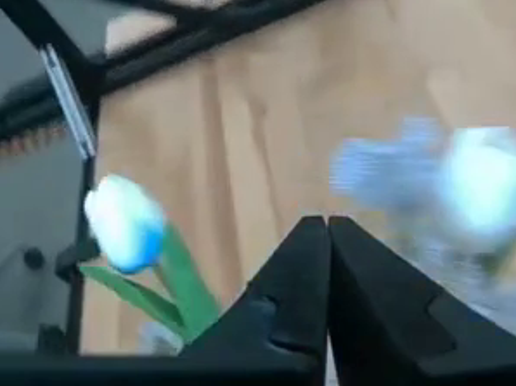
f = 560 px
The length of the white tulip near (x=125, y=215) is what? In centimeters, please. The longest side of the white tulip near (x=125, y=215) is approximately 4.7 centimetres.
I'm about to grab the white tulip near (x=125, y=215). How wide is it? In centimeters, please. The real-world width of the white tulip near (x=125, y=215) is close to 3.0 centimetres.
